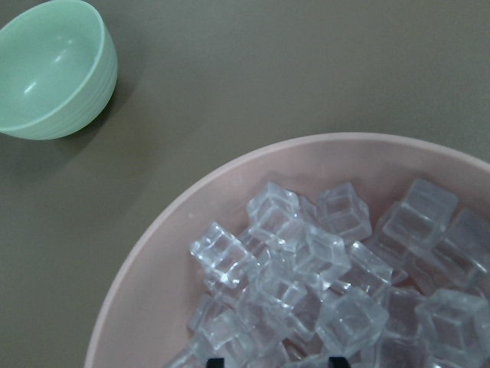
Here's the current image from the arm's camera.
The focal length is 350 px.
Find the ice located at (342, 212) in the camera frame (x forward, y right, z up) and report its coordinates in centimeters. (17.3, 4.7, -1.5)
